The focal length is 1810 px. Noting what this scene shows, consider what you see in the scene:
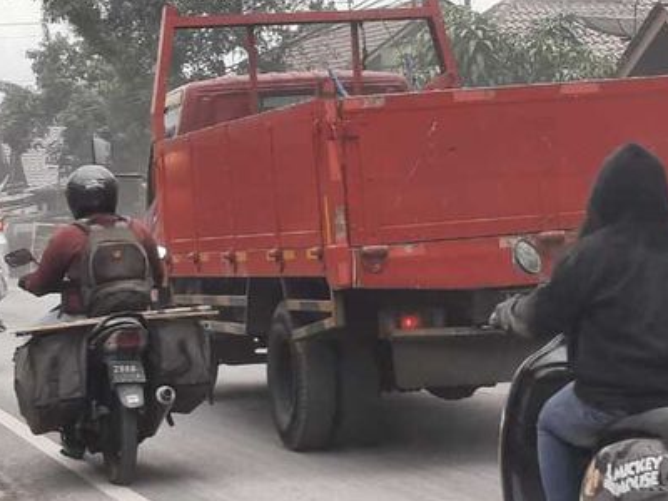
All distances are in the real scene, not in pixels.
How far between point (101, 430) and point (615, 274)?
5183mm

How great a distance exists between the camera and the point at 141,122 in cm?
4261

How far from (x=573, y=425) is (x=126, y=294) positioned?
4826mm

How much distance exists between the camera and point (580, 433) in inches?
219

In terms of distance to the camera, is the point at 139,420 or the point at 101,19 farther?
the point at 101,19

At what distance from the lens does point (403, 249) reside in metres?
9.66

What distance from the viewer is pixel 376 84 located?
13.7 metres

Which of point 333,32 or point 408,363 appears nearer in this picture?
point 408,363

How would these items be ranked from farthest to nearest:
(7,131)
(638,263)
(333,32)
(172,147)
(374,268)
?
(7,131), (333,32), (172,147), (374,268), (638,263)

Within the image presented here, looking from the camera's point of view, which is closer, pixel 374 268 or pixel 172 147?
pixel 374 268

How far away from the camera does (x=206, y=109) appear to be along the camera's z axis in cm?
1385

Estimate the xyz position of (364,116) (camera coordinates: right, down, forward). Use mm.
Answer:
(164, -713, 9625)

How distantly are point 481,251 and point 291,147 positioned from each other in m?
1.30

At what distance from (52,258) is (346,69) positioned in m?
4.89

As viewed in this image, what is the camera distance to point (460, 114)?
976 centimetres

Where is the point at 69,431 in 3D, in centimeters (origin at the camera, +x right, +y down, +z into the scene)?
(-150, 103, 1030)

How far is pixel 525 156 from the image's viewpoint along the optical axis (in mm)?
9860

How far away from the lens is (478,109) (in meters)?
9.77

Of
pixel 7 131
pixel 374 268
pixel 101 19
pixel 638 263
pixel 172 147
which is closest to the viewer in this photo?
pixel 638 263

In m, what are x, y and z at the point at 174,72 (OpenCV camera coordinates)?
(-3.26, -3.64, 37.13)

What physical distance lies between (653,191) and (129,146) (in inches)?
1554

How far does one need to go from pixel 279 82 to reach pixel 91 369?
4.48 metres

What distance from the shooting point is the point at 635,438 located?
5.27 metres
